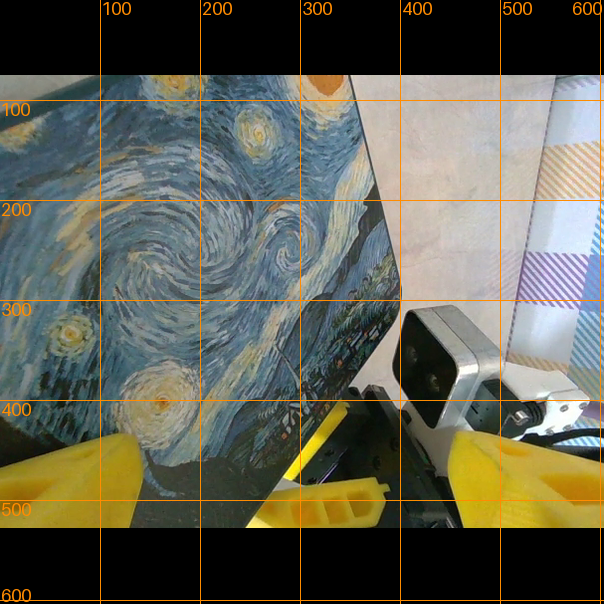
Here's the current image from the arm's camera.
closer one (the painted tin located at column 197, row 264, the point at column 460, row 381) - The painted tin located at column 197, row 264
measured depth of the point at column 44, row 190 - 7.1 cm
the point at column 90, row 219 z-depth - 7.8 cm
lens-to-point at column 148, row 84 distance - 8.1 cm
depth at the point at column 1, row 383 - 7.0 cm
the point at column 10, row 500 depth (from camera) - 6.9 cm
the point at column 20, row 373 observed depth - 7.3 cm
